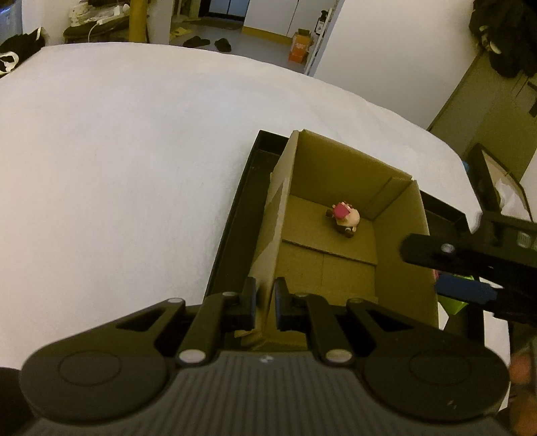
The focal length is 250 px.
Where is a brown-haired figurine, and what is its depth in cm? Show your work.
Pixel: (345, 217)
Edge pixels: (335, 226), (356, 210)
Apparent span = √((356 - 335)² + (226 - 210)²) = 26 px
Real span ≈ 2.9 cm
Distance from the camera = focal length × real span / apparent span = 250 × 2.9 / 26 = 27.9 cm
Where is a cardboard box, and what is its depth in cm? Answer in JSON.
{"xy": [302, 40], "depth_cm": 153.6}
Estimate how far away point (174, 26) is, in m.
1.725
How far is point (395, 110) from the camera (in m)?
1.330
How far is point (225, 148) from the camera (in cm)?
32.5
